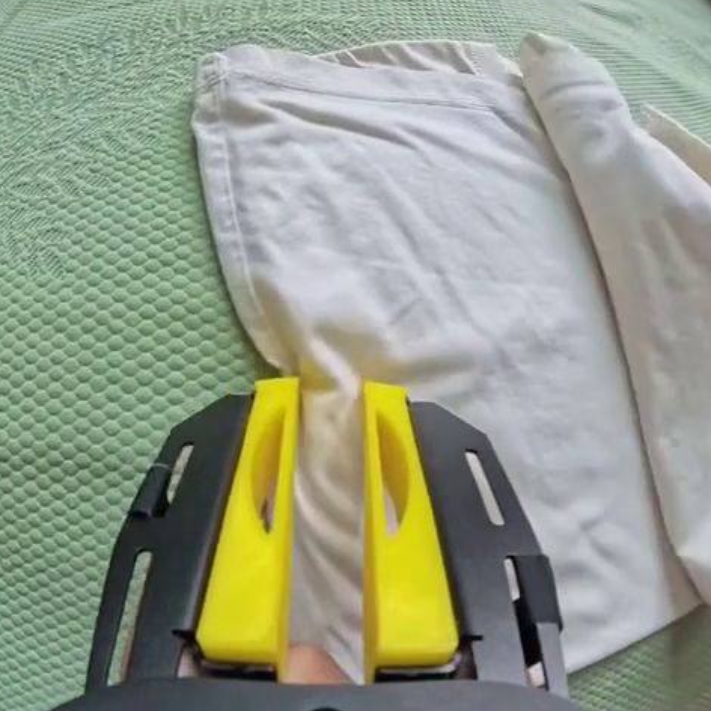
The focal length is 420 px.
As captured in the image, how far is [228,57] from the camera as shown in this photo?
0.212 meters

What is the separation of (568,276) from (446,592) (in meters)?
0.217

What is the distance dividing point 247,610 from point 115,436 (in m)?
0.126

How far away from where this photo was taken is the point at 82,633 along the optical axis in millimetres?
133

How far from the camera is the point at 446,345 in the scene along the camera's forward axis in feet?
0.654

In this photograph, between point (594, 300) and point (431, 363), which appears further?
point (594, 300)

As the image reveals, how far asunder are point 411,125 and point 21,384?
248 mm

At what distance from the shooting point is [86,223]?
180 mm

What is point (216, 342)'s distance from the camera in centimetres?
17.6

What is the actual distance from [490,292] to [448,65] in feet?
0.577

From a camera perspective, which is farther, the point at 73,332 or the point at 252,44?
the point at 252,44

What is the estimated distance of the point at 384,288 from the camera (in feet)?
0.658

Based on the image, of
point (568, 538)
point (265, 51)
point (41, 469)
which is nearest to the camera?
point (41, 469)

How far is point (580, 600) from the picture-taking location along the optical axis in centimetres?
18.8

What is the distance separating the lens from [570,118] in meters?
0.241

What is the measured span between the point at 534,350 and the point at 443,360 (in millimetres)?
55

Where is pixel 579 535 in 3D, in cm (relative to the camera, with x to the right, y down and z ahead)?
(12.1, 9.2, 19.6)

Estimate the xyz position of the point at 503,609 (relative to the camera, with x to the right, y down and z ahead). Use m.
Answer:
(0.027, 0.044, 0.064)

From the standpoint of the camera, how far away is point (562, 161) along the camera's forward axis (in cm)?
24.9

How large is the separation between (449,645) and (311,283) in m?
0.158

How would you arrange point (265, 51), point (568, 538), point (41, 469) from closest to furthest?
1. point (41, 469)
2. point (568, 538)
3. point (265, 51)

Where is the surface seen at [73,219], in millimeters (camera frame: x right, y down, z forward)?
(-139, -72, 180)

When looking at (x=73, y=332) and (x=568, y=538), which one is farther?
(x=568, y=538)
